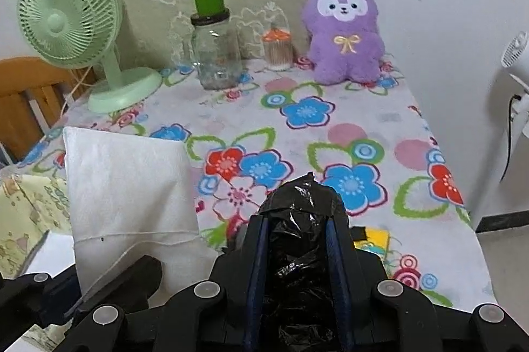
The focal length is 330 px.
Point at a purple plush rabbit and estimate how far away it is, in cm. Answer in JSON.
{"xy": [339, 14], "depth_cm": 55.1}
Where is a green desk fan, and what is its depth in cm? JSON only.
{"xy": [69, 7], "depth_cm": 41.3}
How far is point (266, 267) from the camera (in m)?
0.10
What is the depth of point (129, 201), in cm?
12.8
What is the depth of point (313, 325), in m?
0.10
